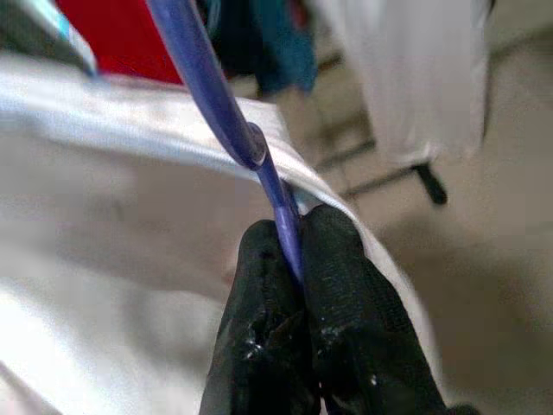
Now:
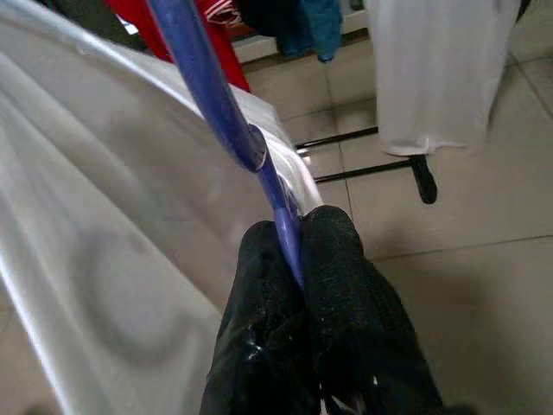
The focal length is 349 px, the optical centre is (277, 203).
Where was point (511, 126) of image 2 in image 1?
[507, 114]
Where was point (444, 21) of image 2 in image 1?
[414, 33]
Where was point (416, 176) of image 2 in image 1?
[421, 183]
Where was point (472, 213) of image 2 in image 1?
[484, 208]
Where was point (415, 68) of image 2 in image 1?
[396, 81]
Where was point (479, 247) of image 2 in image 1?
[499, 242]
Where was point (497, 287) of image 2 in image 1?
[525, 280]
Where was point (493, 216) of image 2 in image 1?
[507, 208]
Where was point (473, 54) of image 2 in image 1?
[448, 58]
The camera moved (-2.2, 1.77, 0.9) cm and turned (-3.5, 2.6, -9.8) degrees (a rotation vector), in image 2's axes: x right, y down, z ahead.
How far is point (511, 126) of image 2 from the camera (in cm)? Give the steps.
Match in image 1: (507, 114)
Lens distortion: small
Without the rotation = (507, 114) rotated by (3.5, -2.6, 9.8) degrees = (501, 133)
Parallax in x = 501 - 511 = -10 px
Pixels from centre = 501 - 277 = 224 px
Depth = (focal length × move right - pixels from centre × move ahead) / parallax = (349 × (-2.2) - 224 × 0.9) / (-10) = (-767.8 - 201.6) / (-10) = -969.4 / (-10) = 96.9 cm
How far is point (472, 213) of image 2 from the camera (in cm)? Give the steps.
Match in image 1: (484, 208)
Lens distortion: small
Without the rotation = (484, 208) rotated by (3.5, -2.6, 9.8) degrees = (461, 220)
Parallax in x = 461 - 472 = -11 px
Pixels from centre = 461 - 277 = 184 px
Depth = (focal length × move right - pixels from centre × move ahead) / parallax = (349 × (-2.2) - 184 × 0.9) / (-11) = (-767.8 - 165.6) / (-11) = -933.4 / (-11) = 84.9 cm
